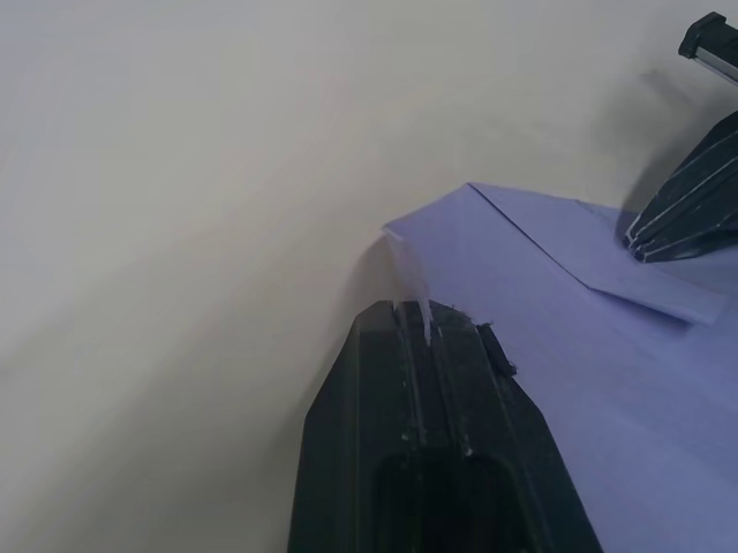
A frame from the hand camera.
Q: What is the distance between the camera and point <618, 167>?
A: 0.155 metres
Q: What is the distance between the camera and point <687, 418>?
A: 0.093 metres
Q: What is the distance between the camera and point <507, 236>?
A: 0.120 metres
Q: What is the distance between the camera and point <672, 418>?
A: 0.093 metres
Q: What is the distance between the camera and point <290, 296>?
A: 0.113 metres
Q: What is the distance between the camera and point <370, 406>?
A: 0.060 metres
